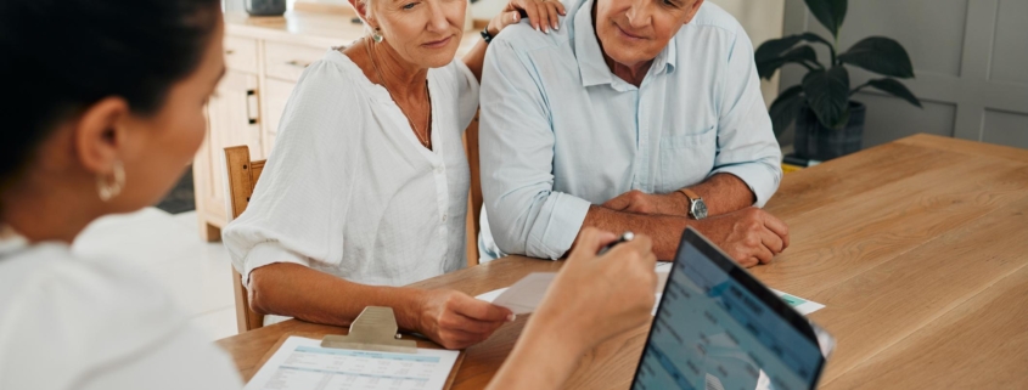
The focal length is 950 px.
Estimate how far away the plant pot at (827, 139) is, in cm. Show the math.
Endpoints: (794, 131), (863, 131)
Actual size ≈ 27.1 cm
Apparent size = 863 - 794 = 69 px
Depth = focal length * actual size / apparent size = 950 * 27.1 / 69 = 373.1 cm
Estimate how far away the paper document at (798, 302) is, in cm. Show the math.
Endpoints: (771, 289), (825, 307)
Actual size ≈ 8.6 cm
Apparent size = sqrt((825 - 771)^2 + (307 - 289)^2) = 57 px
Depth = focal length * actual size / apparent size = 950 * 8.6 / 57 = 143.3 cm
